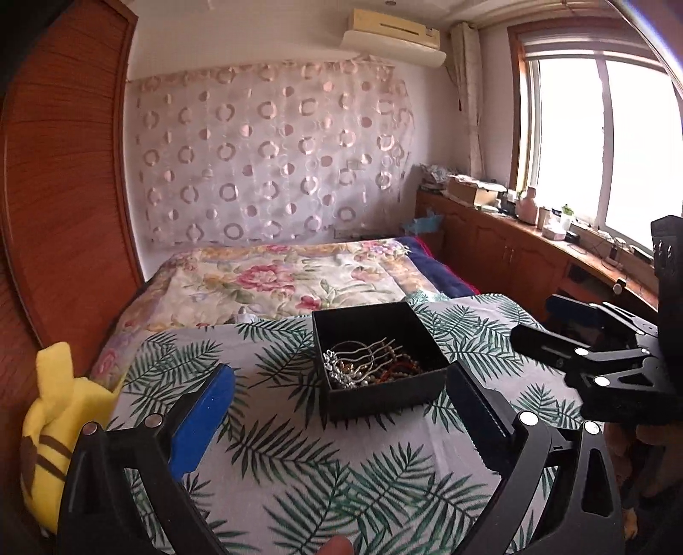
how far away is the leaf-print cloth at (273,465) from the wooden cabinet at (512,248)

1.581 meters

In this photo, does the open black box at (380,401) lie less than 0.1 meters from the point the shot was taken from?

Nope

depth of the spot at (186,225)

1.804 meters

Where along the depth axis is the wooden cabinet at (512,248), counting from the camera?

1.290 meters

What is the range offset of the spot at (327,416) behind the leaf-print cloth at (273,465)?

0.055 meters

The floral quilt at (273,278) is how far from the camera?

1.135 meters

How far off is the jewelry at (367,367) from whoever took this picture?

0.291 meters

